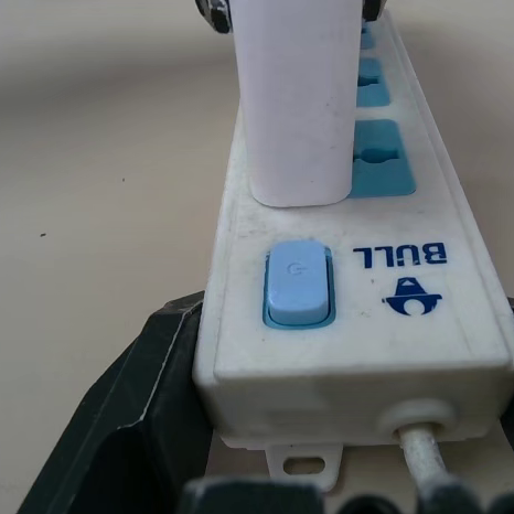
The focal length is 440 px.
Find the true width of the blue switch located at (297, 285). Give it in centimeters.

1.2 cm.

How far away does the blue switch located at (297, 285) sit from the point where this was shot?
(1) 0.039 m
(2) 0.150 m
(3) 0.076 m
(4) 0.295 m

(3) 0.076 m

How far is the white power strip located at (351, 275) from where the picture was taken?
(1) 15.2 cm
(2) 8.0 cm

(2) 8.0 cm

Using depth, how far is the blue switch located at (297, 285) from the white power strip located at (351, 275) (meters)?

0.011 m.

